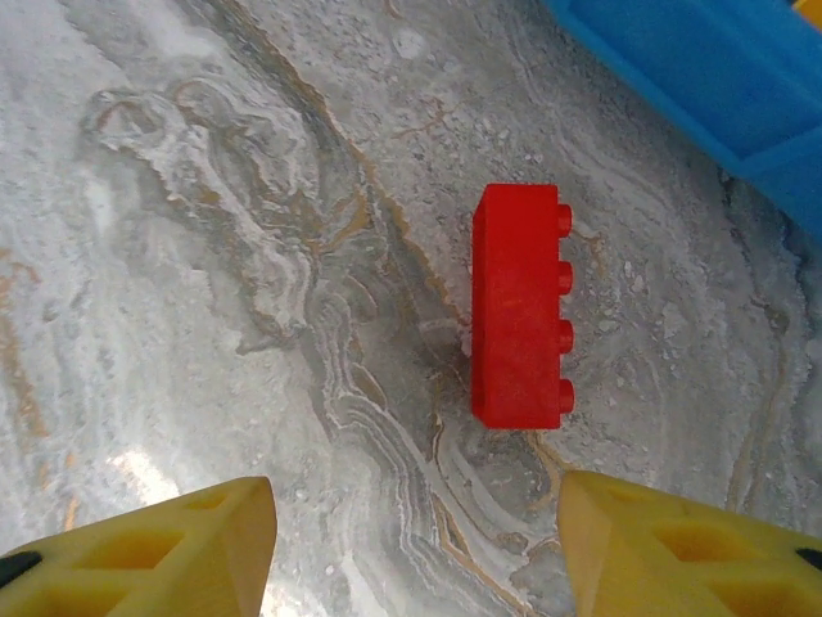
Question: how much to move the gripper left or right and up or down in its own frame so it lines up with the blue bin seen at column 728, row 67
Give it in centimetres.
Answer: 7.6 cm right, 7.4 cm up

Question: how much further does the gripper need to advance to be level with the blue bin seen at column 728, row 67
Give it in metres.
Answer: 0.065 m

